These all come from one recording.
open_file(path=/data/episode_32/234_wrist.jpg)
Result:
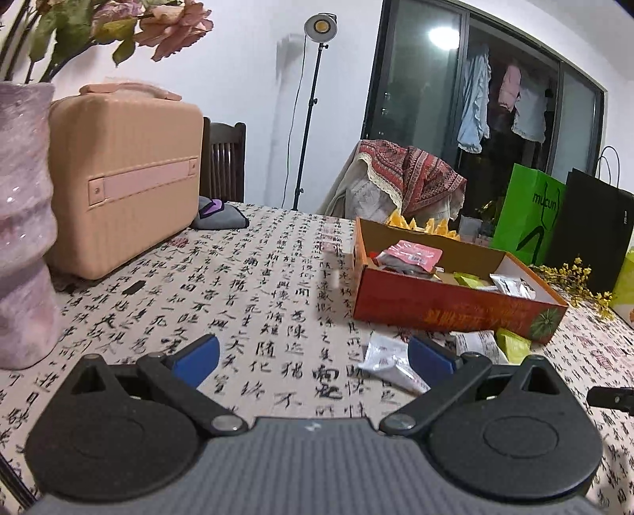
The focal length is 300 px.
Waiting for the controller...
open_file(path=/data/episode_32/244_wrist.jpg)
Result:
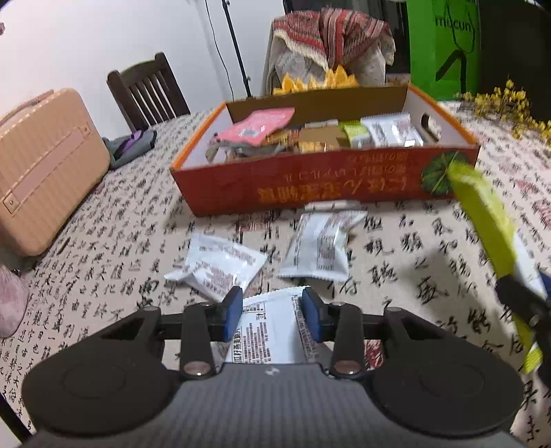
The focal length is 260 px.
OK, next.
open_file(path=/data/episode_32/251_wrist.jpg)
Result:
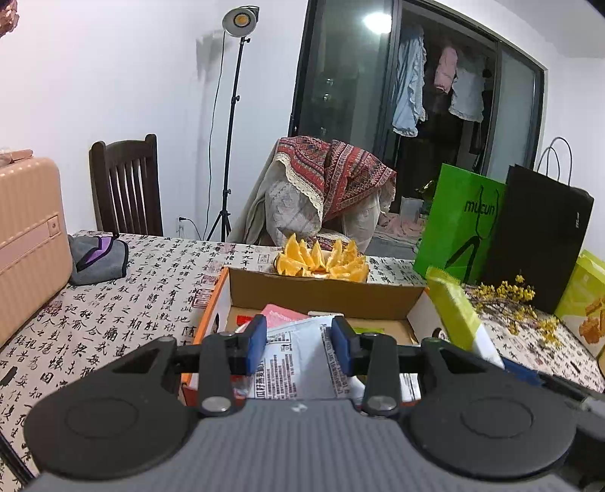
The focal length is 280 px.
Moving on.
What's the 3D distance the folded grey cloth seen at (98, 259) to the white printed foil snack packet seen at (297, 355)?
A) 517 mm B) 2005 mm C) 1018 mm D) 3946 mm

A

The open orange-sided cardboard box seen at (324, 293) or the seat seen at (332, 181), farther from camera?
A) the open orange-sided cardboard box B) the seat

B

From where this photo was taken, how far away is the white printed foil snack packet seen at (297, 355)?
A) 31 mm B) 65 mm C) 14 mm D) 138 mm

D

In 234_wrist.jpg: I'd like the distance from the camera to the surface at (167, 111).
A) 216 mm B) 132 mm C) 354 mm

C

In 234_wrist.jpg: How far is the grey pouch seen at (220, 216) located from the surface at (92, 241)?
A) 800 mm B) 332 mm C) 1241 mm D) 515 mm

B

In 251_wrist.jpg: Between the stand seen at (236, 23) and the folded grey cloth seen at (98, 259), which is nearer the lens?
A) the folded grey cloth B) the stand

A

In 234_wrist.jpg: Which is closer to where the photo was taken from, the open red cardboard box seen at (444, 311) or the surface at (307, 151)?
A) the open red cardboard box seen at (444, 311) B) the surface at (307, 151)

A

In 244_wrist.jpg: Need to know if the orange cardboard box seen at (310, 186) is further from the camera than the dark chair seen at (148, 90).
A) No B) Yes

A

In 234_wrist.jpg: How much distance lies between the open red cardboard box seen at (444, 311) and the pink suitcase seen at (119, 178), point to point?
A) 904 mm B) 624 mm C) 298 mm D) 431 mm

D

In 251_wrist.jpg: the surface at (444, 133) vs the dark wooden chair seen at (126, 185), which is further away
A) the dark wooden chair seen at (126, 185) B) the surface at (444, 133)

B

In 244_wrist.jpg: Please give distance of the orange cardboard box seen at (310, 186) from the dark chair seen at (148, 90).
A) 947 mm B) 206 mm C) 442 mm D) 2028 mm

A

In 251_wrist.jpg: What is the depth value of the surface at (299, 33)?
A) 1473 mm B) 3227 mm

A

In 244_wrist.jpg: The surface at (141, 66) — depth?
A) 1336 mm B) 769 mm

B

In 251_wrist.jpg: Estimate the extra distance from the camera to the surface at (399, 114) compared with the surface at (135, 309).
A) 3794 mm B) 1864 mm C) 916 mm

B

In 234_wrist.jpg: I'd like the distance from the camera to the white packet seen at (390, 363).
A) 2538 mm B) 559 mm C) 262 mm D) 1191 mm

C

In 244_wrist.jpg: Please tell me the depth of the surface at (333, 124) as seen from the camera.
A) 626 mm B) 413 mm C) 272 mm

B

